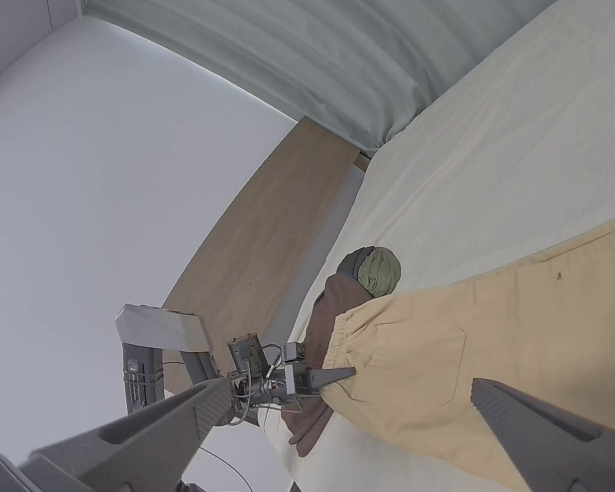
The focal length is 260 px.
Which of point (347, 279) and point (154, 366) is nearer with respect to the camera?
point (154, 366)

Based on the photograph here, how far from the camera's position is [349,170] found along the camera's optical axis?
4.550 feet

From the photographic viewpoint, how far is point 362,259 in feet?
2.15

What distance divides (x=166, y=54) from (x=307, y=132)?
1085 mm

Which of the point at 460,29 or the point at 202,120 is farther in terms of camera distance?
the point at 202,120

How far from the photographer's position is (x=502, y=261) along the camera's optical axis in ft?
0.95

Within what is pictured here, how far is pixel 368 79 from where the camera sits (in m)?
1.10

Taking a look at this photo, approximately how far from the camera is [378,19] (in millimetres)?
868

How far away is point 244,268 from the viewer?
106.4 cm

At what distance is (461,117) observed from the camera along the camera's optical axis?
0.65 m

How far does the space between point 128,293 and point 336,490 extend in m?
0.98

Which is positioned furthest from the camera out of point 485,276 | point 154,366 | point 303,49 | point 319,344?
point 303,49

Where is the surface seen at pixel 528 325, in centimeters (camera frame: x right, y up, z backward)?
(22.1, -8.1, -19.6)

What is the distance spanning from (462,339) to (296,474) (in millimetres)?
476

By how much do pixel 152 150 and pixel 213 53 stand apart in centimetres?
66.9

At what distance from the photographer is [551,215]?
0.24 m

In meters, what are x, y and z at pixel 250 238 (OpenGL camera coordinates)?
(-0.248, 0.034, -1.114)

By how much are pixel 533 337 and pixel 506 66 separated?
32.20 inches

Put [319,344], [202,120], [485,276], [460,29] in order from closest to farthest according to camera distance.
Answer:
1. [485,276]
2. [319,344]
3. [460,29]
4. [202,120]

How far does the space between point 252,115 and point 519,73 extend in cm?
129.5

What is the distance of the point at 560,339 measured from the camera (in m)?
0.16

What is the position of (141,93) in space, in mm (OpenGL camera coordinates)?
(-953, 838, -1219)

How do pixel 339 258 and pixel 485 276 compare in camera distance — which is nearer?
pixel 485 276
